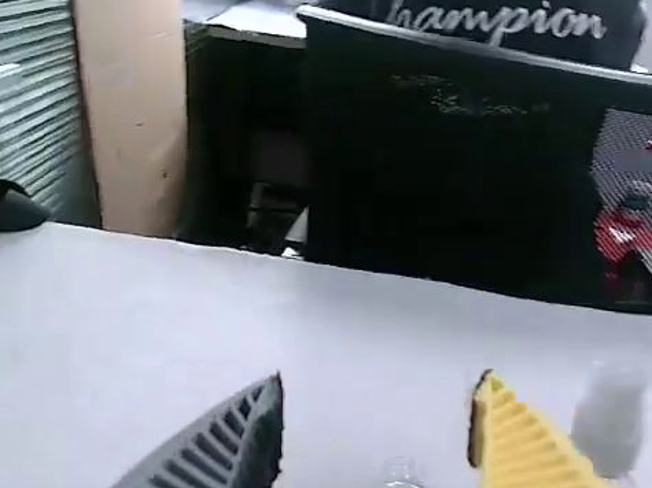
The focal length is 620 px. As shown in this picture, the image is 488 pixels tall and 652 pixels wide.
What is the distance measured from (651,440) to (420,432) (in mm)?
131

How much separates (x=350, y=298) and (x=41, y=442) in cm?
18.8

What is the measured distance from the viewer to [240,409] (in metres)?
0.109

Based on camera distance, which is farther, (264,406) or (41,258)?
(41,258)

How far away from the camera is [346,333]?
0.360 metres

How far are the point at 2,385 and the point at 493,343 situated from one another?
0.880 ft

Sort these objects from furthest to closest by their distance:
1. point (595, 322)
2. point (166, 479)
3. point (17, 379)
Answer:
point (595, 322), point (17, 379), point (166, 479)

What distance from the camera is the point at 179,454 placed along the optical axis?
3.71 inches

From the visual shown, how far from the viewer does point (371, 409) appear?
32.1cm

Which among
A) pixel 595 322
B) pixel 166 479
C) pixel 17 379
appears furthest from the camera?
pixel 595 322

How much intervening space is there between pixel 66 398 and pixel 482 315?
247 millimetres

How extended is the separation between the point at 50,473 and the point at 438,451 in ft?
0.586

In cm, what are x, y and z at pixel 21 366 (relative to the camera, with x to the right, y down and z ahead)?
(-14.8, 6.0, 30.2)

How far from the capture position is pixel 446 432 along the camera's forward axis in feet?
1.042

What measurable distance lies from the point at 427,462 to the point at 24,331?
0.705 feet

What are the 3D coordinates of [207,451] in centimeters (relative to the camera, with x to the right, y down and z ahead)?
(-1.8, 3.2, 9.6)

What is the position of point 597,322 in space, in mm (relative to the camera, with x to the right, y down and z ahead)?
(178, 52, 410)

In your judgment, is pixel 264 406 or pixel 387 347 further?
pixel 387 347

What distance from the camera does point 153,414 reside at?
0.294 metres

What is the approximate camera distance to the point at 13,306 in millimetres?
332

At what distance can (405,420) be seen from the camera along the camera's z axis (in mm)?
320

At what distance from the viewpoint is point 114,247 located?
38.5cm

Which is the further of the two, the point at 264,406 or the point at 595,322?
the point at 595,322
